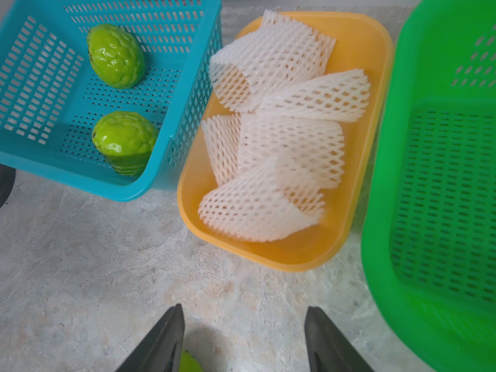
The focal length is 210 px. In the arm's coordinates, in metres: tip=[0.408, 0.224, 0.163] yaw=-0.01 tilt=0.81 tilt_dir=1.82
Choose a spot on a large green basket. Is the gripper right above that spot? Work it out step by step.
Large green basket: at (455, 241)
Where the gripper would land: (278, 288)
Gap right in the image ~ 0.169 m
Gap up in the image ~ 0.044 m
Image right, in the arm's axes = (cos(yaw), sin(yaw)) = (cos(-0.01), sin(-0.01)) = (1.000, -0.010)
Image up, in the arm's axes = (-sin(yaw), cos(yaw)) = (0.010, 1.000)
Move = gap right * image right + gap up * image up = 0.169 * (1.000, -0.010) + 0.044 * (0.010, 1.000) = (0.169, 0.042) m
New position = tip + move = (0.408, 0.224) + (0.169, 0.042) = (0.577, 0.266) m
Distance to move = sqrt(0.169**2 + 0.042**2) = 0.174 m
Lined up (within 0.02 m)? 0.174 >= 0.02, so no
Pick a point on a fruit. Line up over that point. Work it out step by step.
Fruit: at (117, 57)
Where the gripper would land: (278, 288)
Gap right in the image ~ -0.209 m
Gap up in the image ~ 0.287 m
Image right, in the arm's axes = (cos(yaw), sin(yaw)) = (cos(-0.01), sin(-0.01)) = (1.000, -0.010)
Image up, in the arm's axes = (-sin(yaw), cos(yaw)) = (0.010, 1.000)
Move = gap right * image right + gap up * image up = -0.209 * (1.000, -0.010) + 0.287 * (0.010, 1.000) = (-0.206, 0.289) m
New position = tip + move = (0.408, 0.224) + (-0.206, 0.289) = (0.202, 0.513) m
Distance to move = sqrt((-0.206)**2 + 0.289**2) = 0.355 m
Lined up before moving (within 0.02 m)? 0.355 >= 0.02, so no
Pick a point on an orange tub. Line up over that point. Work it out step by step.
Orange tub: at (362, 49)
Where the gripper would land: (278, 288)
Gap right in the image ~ 0.103 m
Gap up in the image ~ 0.220 m
Image right, in the arm's axes = (cos(yaw), sin(yaw)) = (cos(-0.01), sin(-0.01)) = (1.000, -0.010)
Image up, in the arm's axes = (-sin(yaw), cos(yaw)) = (0.010, 1.000)
Move = gap right * image right + gap up * image up = 0.103 * (1.000, -0.010) + 0.220 * (0.010, 1.000) = (0.105, 0.219) m
New position = tip + move = (0.408, 0.224) + (0.105, 0.219) = (0.513, 0.443) m
Distance to move = sqrt(0.105**2 + 0.219**2) = 0.243 m
Lined up before moving (within 0.02 m)? 0.243 >= 0.02, so no
